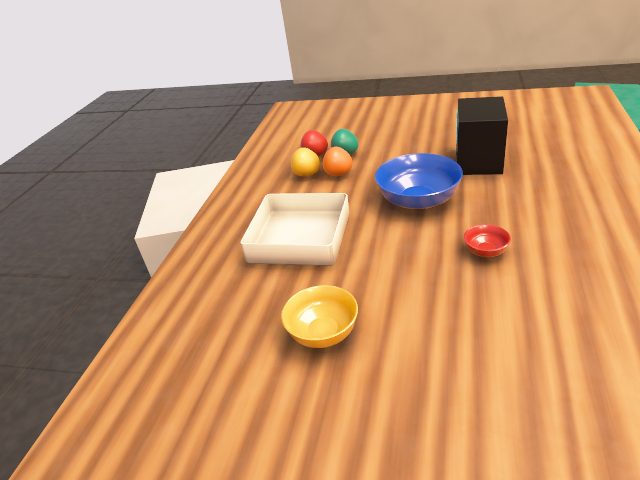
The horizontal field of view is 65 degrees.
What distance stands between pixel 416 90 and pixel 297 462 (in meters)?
3.314

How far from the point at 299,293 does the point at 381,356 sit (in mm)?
168

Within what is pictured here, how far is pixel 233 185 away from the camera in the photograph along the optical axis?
124.0cm

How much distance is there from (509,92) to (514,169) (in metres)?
0.461

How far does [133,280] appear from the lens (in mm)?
2213

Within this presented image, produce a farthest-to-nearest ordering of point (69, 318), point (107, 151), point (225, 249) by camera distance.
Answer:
1. point (107, 151)
2. point (69, 318)
3. point (225, 249)

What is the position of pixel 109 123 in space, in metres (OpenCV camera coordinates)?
(-1.623, -0.898, 3.866)

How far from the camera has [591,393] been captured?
0.654 m

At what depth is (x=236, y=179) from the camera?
126.3cm

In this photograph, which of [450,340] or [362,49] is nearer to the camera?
[450,340]

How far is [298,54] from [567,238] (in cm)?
336.4

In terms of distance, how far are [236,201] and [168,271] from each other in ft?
0.856

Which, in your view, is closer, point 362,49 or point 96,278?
point 96,278

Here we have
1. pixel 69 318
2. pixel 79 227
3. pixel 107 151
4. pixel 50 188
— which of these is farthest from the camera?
pixel 107 151

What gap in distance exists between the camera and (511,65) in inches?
142.43

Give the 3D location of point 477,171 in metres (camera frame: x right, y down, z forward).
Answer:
(0.352, -0.153, 1.122)

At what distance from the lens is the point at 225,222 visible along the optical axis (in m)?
1.107

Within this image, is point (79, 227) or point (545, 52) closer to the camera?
point (79, 227)

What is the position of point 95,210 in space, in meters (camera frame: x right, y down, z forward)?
(-1.242, -0.163, 2.776)

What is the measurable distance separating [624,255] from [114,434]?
2.809 feet

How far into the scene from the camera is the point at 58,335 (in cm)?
198.8

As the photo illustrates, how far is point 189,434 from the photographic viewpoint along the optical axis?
0.685 m

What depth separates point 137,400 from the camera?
743 mm
